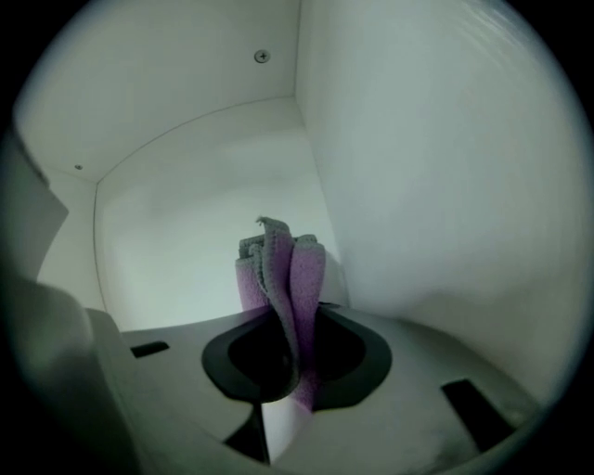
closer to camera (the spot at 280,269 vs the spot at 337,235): spot at 280,269
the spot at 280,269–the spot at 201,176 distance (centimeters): 13
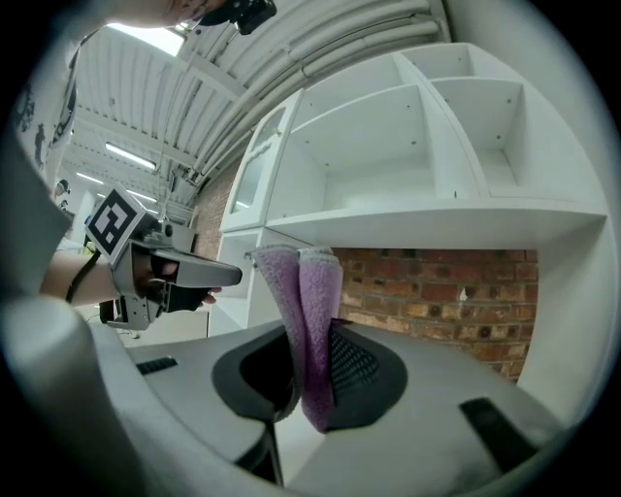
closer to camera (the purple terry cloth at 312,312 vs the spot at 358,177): purple terry cloth at 312,312
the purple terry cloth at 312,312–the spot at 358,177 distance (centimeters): 54
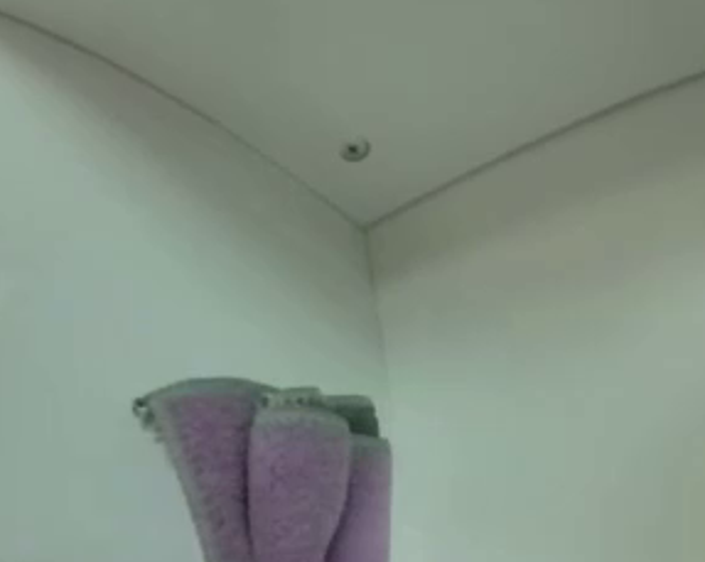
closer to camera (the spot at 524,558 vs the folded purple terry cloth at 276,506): folded purple terry cloth at 276,506
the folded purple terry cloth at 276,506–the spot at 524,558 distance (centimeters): 13
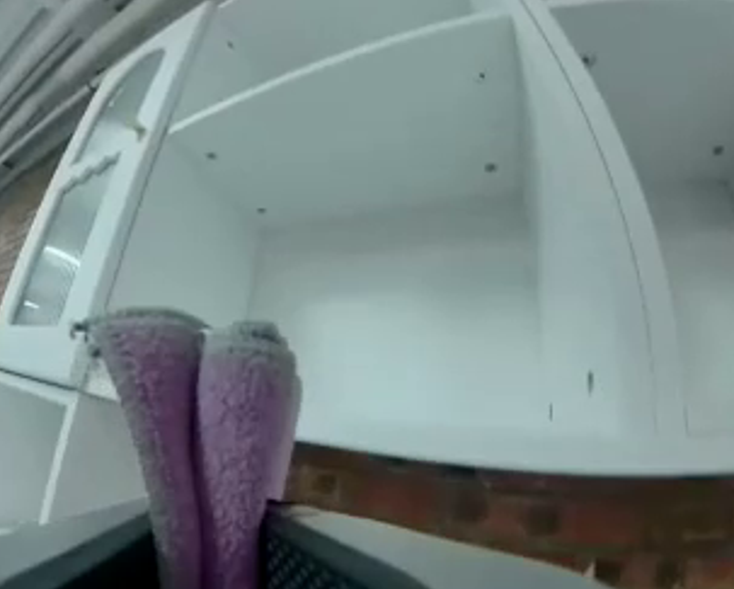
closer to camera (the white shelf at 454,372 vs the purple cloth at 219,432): purple cloth
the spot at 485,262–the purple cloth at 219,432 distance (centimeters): 43
